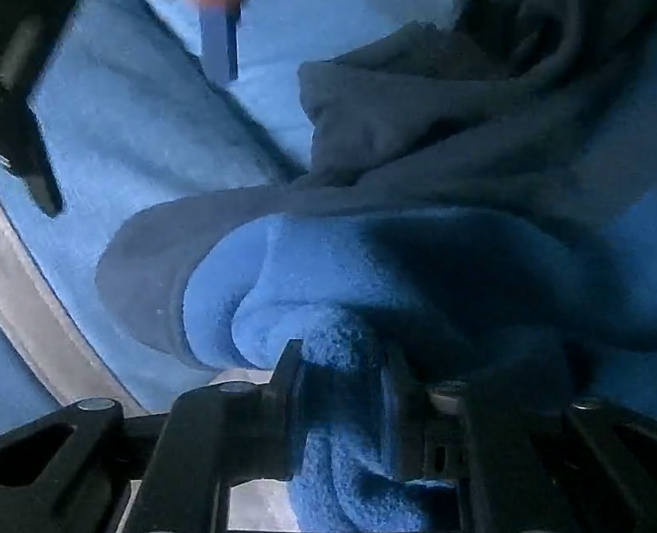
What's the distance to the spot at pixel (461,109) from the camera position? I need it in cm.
31.4 centimetres
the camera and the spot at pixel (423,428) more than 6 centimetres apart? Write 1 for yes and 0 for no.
1
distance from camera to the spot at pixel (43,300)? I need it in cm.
36.1 centimetres
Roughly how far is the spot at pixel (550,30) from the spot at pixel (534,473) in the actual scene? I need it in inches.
13.7 inches
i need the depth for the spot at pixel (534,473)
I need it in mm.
75 millimetres
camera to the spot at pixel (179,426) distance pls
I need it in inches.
3.5 inches
